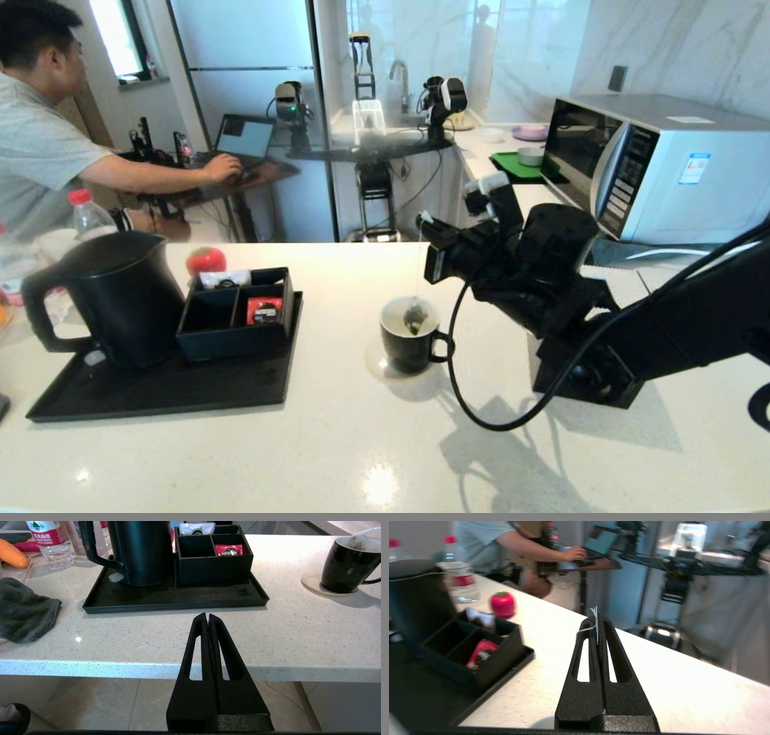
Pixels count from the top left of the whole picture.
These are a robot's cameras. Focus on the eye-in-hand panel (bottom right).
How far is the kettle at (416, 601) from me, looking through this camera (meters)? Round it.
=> Somewhere near 0.38 m.
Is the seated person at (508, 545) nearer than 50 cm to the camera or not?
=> No
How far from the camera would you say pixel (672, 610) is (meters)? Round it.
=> Estimated at 1.29 m.
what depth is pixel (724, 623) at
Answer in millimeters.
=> About 1321 mm from the camera.
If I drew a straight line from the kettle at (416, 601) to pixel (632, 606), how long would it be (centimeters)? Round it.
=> I get 150 cm.
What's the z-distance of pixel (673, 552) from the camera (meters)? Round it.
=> 1.09 m.
